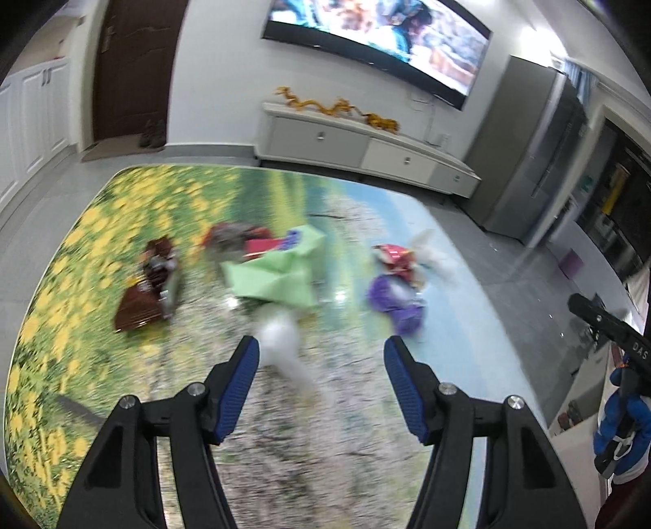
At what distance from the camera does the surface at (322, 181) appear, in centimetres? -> Around 41.1 cm
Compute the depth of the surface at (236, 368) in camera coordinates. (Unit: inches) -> Around 3.4 in
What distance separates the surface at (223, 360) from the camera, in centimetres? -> Around 16.7 cm
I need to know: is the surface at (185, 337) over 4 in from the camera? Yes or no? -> Yes
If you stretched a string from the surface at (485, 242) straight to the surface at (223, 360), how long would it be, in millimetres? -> Around 2064 mm
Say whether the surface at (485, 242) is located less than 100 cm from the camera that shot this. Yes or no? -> No
